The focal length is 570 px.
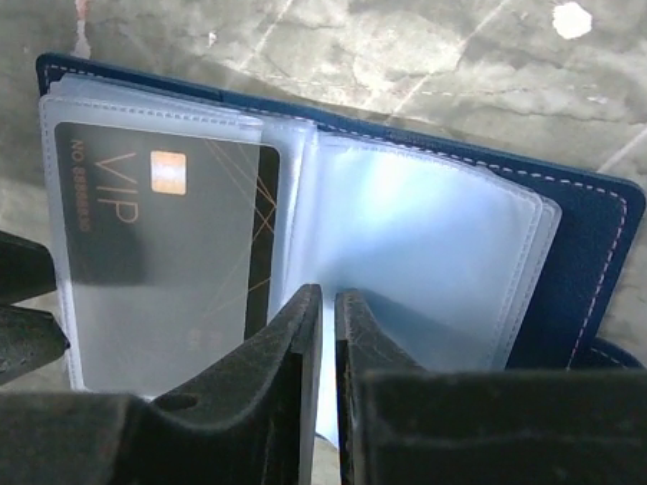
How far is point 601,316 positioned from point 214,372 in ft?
0.306

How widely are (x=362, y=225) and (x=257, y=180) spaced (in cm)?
2.8

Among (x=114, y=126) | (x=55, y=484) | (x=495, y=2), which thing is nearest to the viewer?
(x=55, y=484)

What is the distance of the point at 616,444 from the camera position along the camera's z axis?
0.103ft

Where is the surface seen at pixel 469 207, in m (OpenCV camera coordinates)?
(0.032, -0.008, 0.124)

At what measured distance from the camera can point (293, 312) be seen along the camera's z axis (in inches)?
4.78

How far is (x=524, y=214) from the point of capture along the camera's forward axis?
4.72 inches

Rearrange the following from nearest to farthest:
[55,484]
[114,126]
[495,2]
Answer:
[55,484]
[495,2]
[114,126]

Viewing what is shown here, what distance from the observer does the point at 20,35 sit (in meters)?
0.164

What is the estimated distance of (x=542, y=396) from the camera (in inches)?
1.33

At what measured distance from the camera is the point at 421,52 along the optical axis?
0.406ft

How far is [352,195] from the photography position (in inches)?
5.30

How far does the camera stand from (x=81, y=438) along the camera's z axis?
0.033 meters

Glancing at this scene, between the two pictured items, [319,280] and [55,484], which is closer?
[55,484]

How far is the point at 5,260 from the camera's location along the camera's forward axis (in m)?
0.147

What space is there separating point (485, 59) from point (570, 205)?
0.037 m

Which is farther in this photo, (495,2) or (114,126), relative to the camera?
(114,126)

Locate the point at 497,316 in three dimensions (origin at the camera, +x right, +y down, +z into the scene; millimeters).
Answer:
(40, 17, 130)

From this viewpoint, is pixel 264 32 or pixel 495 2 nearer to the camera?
pixel 495 2

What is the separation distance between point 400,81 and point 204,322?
0.086m

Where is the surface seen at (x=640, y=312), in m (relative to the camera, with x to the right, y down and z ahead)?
(0.075, 0.016, 0.129)

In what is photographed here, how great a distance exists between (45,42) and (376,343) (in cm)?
13.0

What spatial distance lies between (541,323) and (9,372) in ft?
0.412
